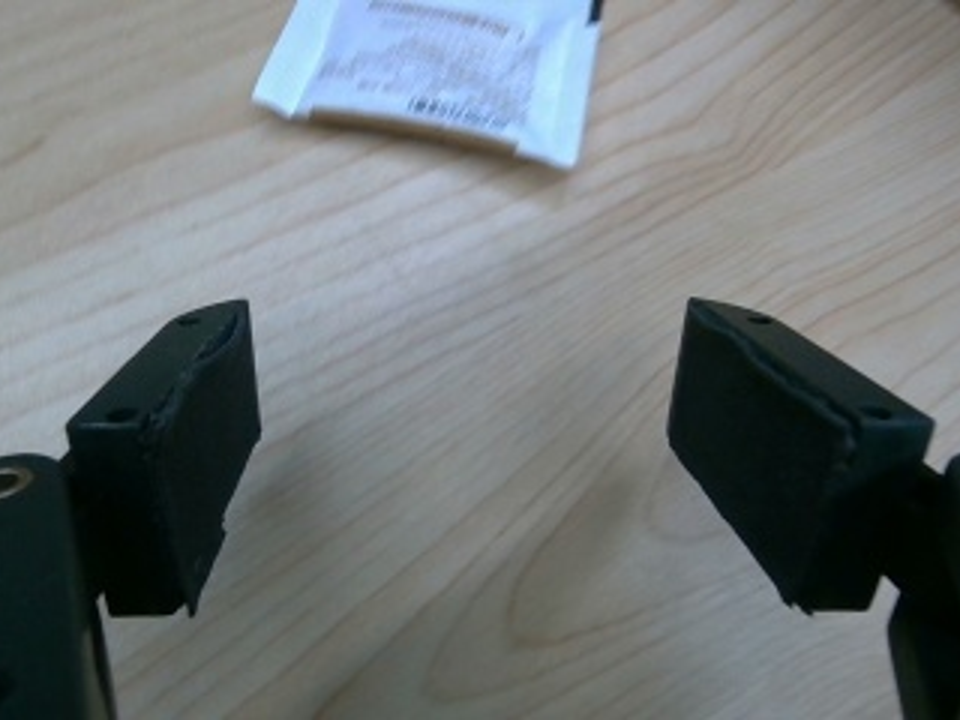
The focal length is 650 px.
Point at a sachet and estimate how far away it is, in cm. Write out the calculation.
Pixel: (433, 70)
Endpoints: (281, 34), (588, 85)
Size in pixels = sqrt((588 - 281)^2 + (85 - 34)^2) = 311 px
Actual size ≈ 6.9 cm
Distance = focal length * actual size / size in pixels = 650 * 6.9 / 311 = 14.4 cm
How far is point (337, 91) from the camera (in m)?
0.137
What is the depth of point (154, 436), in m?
0.068
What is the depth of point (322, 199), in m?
0.134
